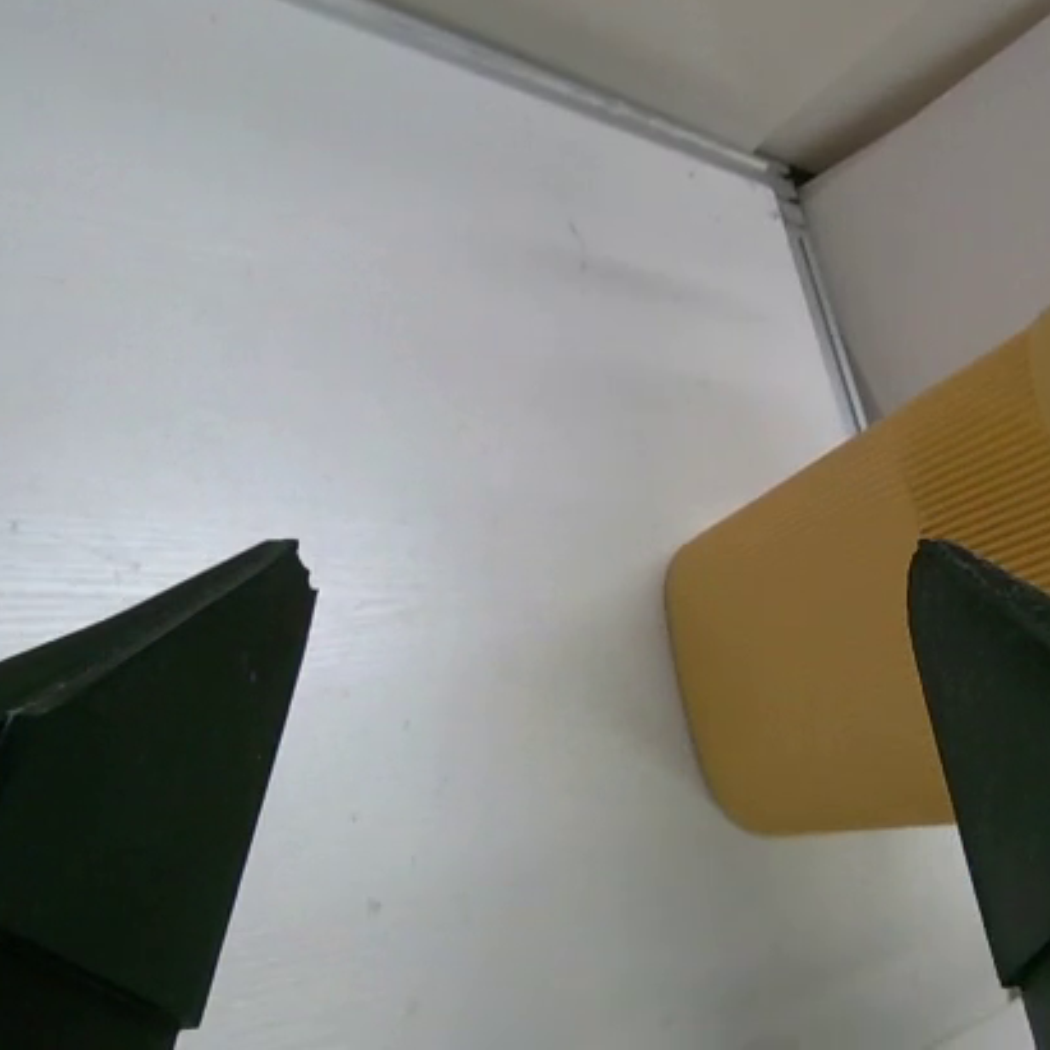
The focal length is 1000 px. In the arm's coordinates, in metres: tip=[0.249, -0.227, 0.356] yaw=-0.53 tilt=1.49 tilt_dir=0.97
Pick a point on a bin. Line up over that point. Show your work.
Bin: at (816, 642)
Going straight down, the gripper lands at: (48, 881)
Error right in the picture ~ 0.310 m
Error up in the picture ~ 0.137 m
Picture right, in the arm's axes = (cos(yaw), sin(yaw)) = (cos(-0.53), sin(-0.53)) = (0.863, -0.506)
Picture up, in the arm's axes = (-sin(yaw), cos(yaw)) = (0.506, 0.863)
Move = error right * picture right + error up * picture up = 0.310 * (0.863, -0.506) + 0.137 * (0.506, 0.863) = (0.337, -0.039) m
Goal = tip + move = (0.249, -0.227) + (0.337, -0.039) = (0.586, -0.266) m
Distance to move = sqrt(0.337**2 + (-0.039)**2) = 0.339 m
Lined up before the move (within 0.02 m)? 0.339 >= 0.02, so no
